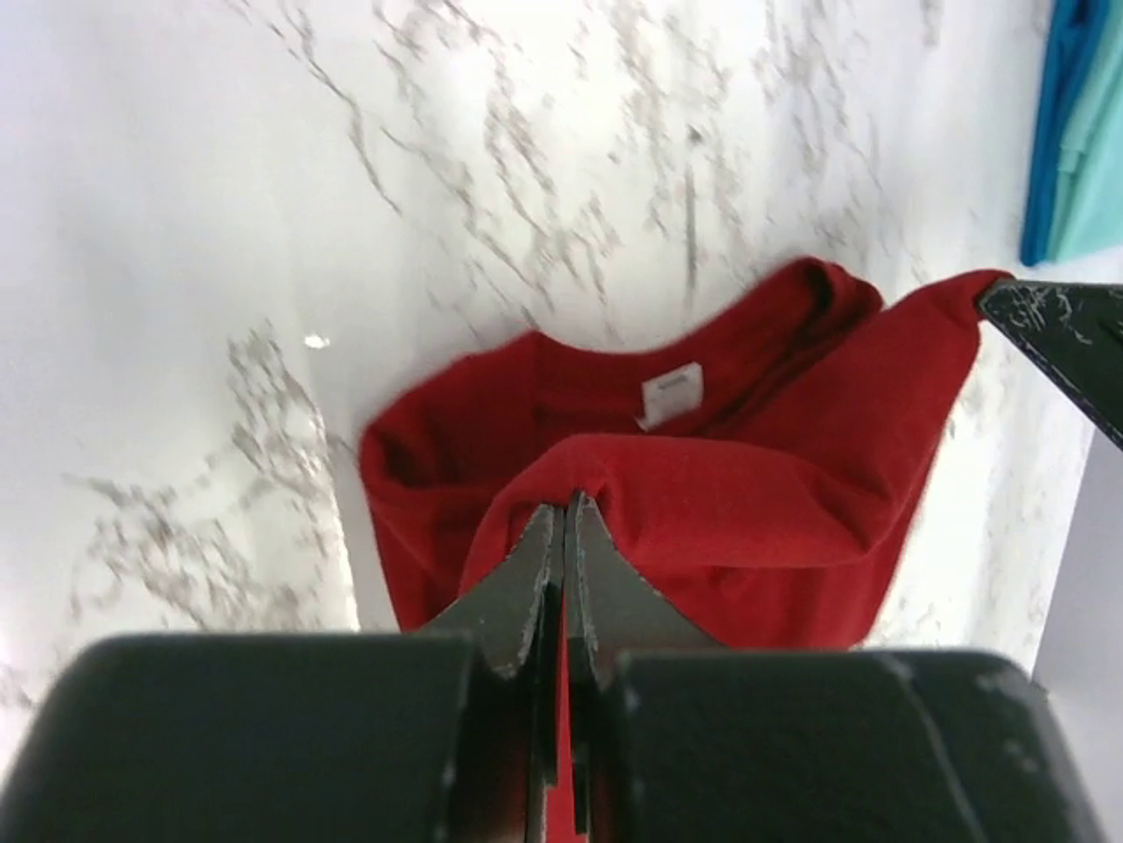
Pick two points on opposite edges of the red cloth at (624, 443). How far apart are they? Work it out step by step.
Actual size ≈ 17.7 cm
Edge pixels: (368, 429), (931, 461)
Apparent size = √((931 − 368)² + (461 − 429)²) = 564 px
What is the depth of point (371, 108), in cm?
17.4
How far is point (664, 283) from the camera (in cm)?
25.0
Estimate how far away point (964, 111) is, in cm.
33.9
